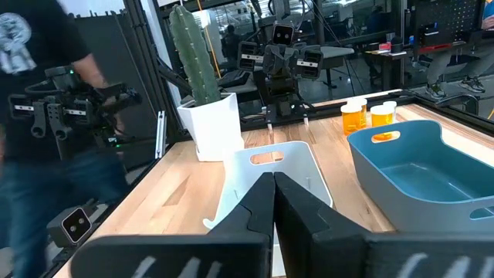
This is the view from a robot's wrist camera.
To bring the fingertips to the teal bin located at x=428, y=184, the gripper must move 24.6 cm right, 13.5 cm down and 22.7 cm forward.
